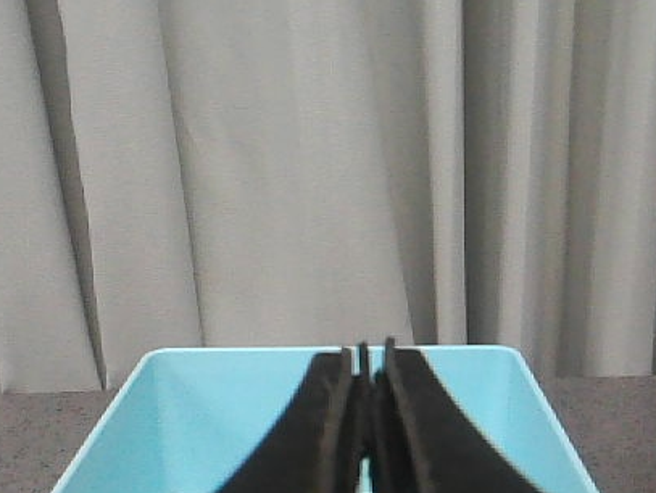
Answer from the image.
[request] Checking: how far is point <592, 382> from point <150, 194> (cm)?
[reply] 41.9 centimetres.
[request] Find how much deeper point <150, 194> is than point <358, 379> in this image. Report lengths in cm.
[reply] 53.3 centimetres.
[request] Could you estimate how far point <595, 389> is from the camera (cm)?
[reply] 69.4 centimetres.
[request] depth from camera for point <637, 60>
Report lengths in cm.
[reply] 63.6 centimetres.
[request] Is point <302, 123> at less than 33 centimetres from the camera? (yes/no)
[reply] No.
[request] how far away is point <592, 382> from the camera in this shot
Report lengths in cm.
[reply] 70.6 centimetres.
